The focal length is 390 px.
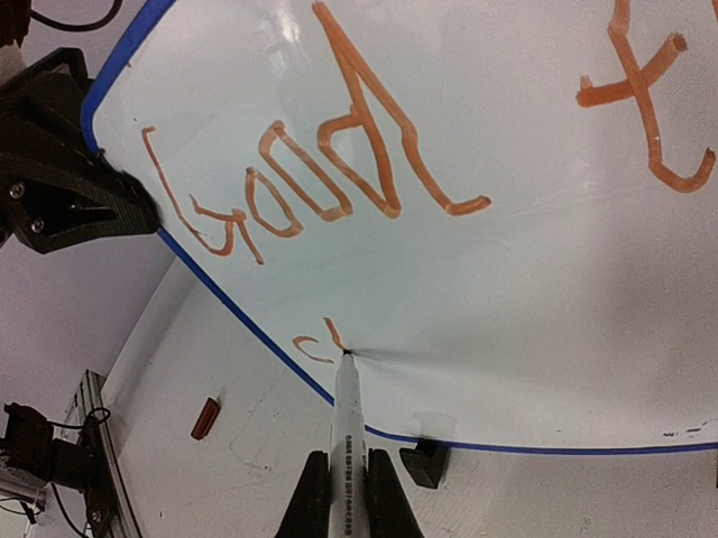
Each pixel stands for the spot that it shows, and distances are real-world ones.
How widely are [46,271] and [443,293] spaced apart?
1.997 ft

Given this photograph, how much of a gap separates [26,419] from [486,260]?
51.6cm

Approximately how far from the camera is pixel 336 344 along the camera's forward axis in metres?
0.144

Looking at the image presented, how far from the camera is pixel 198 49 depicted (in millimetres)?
71

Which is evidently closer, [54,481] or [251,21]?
[251,21]

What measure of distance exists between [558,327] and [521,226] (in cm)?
3.7

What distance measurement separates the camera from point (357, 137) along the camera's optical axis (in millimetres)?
76

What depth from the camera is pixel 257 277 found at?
0.131 m

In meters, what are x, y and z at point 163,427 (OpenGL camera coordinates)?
(-0.208, -0.174, -0.373)

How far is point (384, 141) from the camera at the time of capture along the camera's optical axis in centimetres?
7.5

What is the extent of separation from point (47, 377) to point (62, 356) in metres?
0.053

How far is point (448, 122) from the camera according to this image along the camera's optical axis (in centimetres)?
6.7

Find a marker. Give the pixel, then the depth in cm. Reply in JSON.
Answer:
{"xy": [344, 437], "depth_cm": 10.2}

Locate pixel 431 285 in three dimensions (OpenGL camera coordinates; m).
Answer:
(0.022, -0.004, -0.102)

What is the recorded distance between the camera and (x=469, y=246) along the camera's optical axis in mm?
87

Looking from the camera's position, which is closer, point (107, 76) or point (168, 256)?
point (107, 76)

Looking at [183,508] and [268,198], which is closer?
[268,198]

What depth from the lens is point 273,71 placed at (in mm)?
71
